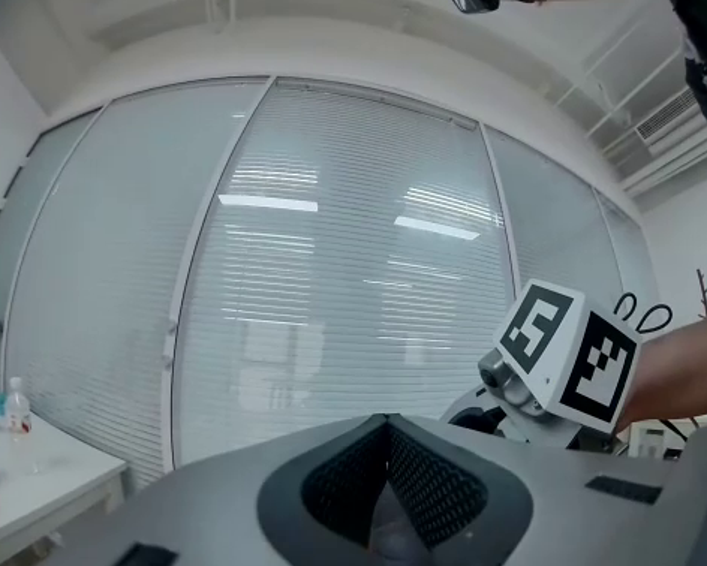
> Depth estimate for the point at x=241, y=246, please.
Approximately 649 mm.
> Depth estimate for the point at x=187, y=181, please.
Approximately 681 mm.
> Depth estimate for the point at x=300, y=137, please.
Approximately 795 mm.
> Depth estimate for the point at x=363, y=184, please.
Approximately 760 mm.
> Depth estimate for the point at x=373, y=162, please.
Approximately 799 mm.
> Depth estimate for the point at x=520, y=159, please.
Approximately 952 mm.
